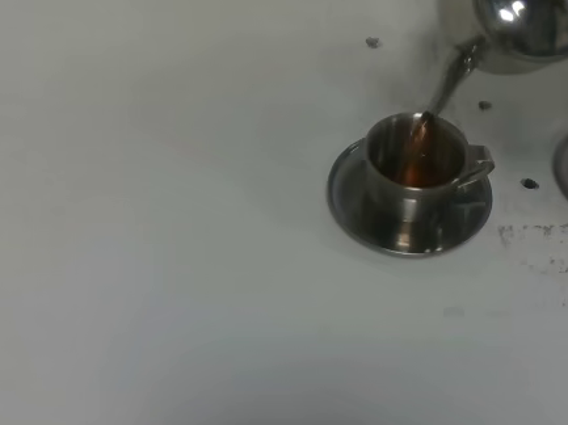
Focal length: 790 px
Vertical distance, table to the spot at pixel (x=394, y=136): 3.3 centimetres
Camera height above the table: 34.1 centimetres
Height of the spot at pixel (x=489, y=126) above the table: 0.0 centimetres
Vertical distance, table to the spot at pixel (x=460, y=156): 3.7 centimetres
